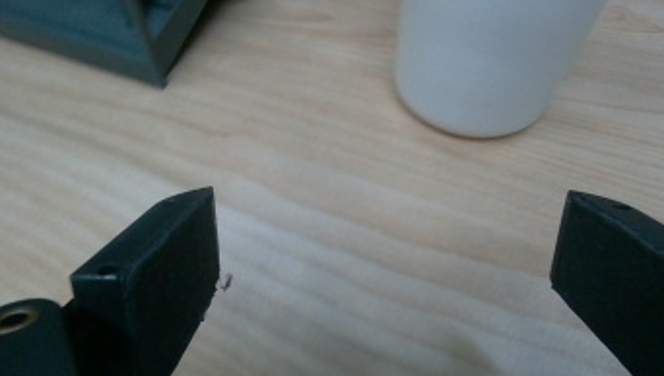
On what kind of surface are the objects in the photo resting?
The objects are resting on a light surface with a wood-grain pattern.
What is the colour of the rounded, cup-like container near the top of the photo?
White
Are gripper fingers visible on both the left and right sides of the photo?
Yes, on both sides.
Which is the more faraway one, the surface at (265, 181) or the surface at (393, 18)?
The surface at (393, 18)
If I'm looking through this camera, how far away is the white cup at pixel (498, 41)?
About 0.131 metres
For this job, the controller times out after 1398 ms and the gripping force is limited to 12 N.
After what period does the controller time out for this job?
The controller times out after 1398 ms.
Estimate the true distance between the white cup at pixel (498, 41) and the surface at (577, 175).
About 0.062 metres
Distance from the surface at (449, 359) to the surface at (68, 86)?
About 0.189 metres
